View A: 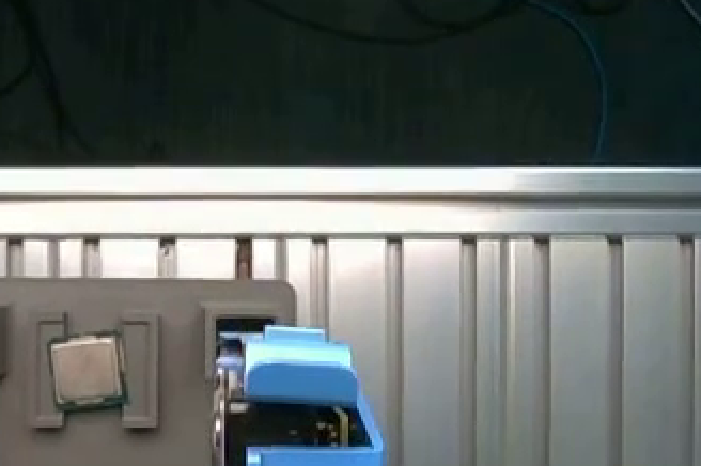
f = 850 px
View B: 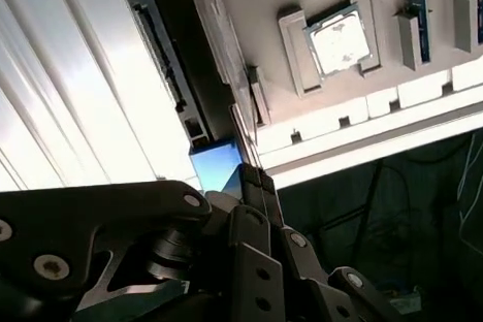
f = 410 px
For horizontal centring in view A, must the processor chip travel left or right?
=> right
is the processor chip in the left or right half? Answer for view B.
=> right
